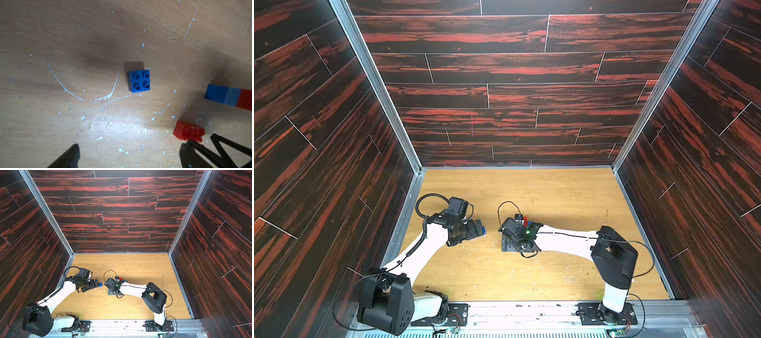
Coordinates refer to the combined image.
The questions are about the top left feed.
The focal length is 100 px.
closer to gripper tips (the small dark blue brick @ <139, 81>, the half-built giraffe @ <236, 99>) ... the small dark blue brick
